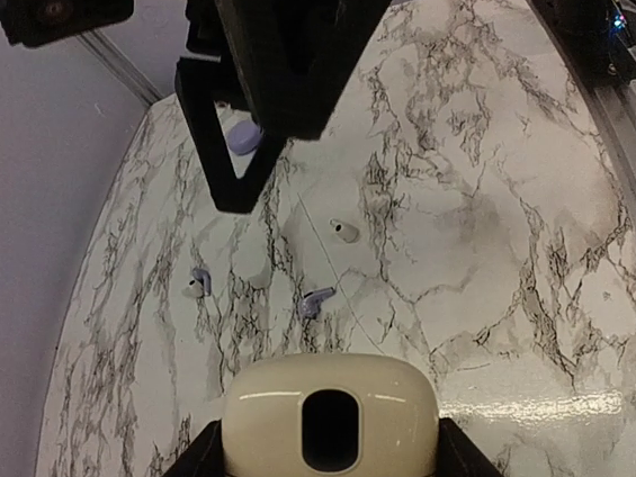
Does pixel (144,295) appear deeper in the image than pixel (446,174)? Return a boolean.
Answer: true
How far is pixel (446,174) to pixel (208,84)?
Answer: 22cm
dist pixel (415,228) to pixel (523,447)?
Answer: 18cm
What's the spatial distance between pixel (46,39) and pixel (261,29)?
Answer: 11cm
